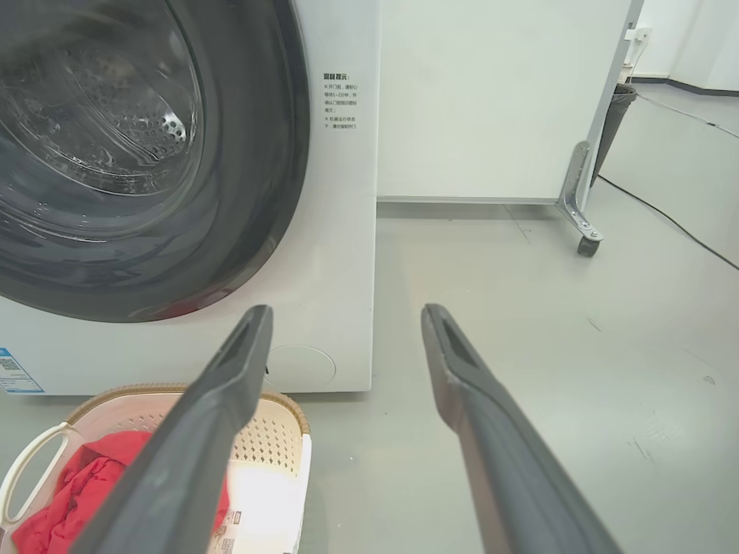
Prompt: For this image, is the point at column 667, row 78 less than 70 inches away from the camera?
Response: no

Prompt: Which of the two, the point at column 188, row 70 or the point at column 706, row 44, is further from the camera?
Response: I think the point at column 706, row 44.

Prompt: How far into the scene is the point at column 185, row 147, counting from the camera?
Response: The point at column 185, row 147 sits about 16.0 inches away.

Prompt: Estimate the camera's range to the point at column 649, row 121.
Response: I'd say 85.3 inches.

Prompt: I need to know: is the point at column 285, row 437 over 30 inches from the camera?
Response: no

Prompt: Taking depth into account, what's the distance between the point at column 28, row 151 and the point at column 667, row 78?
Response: They're about 139.7 inches apart.

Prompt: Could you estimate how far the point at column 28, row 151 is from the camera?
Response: Somewhere near 16.4 inches.

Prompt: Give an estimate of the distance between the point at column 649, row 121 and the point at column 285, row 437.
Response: Approximately 103.1 inches.

